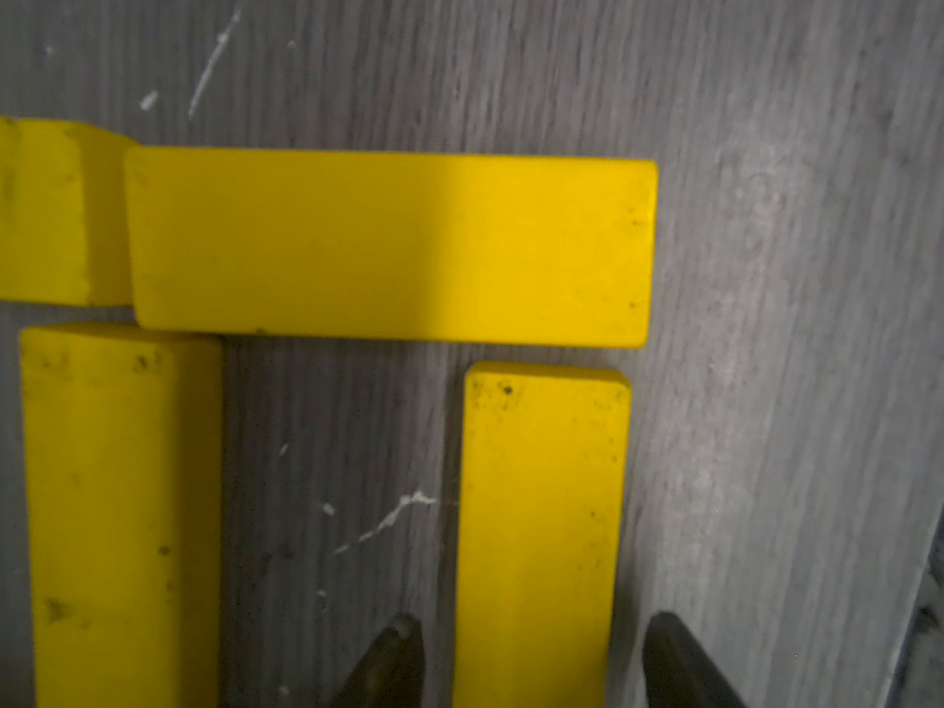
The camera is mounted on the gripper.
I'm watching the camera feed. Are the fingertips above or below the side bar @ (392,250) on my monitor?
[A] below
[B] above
A

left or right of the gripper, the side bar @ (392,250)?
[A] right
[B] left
B

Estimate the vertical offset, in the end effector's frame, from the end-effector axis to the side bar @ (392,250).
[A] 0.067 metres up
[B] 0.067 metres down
A

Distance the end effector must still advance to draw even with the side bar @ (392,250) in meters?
0.020 metres

